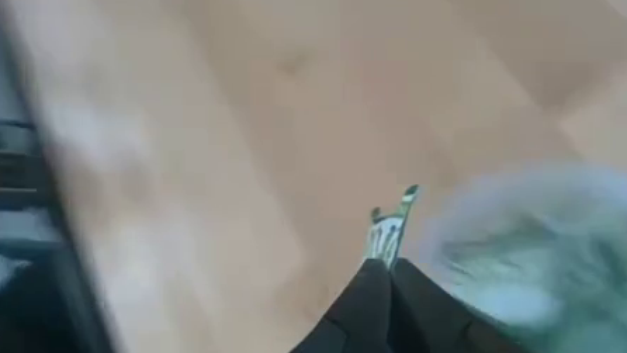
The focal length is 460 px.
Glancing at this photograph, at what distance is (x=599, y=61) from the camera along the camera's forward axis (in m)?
0.19

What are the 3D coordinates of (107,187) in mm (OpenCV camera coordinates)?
(-167, 10, 382)

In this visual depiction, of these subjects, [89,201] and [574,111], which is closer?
[574,111]

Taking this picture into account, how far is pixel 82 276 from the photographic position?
383 mm

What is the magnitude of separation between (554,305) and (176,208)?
0.837 feet

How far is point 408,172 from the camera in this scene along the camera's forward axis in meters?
0.23

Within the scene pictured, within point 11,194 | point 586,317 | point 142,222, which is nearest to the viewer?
point 586,317

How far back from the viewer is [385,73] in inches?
9.78

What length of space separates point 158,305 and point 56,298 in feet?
0.35

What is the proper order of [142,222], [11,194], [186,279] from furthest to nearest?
[11,194] > [142,222] > [186,279]

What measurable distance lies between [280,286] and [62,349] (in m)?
0.21

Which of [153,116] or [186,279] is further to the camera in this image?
[153,116]

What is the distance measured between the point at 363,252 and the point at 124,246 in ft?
0.69

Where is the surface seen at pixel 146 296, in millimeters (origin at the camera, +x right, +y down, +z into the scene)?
(-121, 88, 337)

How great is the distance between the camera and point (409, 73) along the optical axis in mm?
240

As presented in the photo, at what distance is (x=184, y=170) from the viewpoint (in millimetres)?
330

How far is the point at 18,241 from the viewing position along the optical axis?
399mm

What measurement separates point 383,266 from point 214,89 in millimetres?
260

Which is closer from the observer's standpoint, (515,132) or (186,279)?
(515,132)

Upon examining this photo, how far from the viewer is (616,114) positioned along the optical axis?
183mm

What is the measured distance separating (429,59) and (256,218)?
13.8 centimetres

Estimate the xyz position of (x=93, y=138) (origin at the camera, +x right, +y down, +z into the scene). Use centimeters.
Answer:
(-18.7, -3.2, 40.2)

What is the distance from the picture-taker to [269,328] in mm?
271
